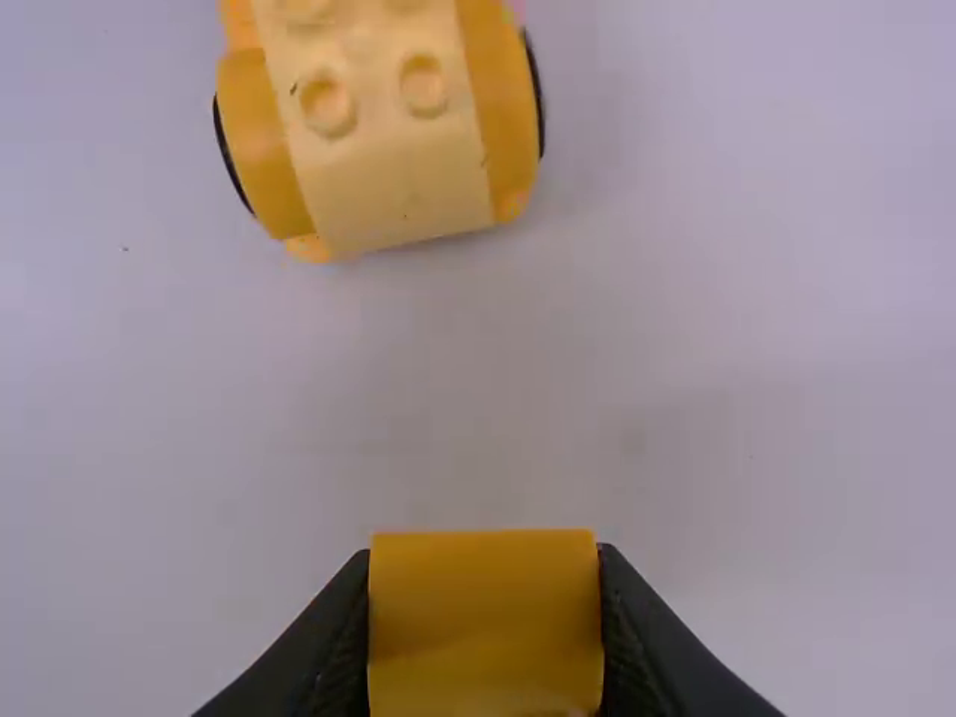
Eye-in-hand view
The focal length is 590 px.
**Question:** Please state the horizontal and vertical adjustment that aligns the gripper's axis with the orange-yellow plastic block build seen at 399,108. Answer in m. Return JSON. Positive means right and down.
**Answer:** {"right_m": -0.014, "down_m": -0.069}

**Question:** How much does the wrist need to advance for the fingertips to be even with the orange-yellow plastic block build seen at 399,108 in m? Return JSON.
**Answer:** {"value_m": 0.032}

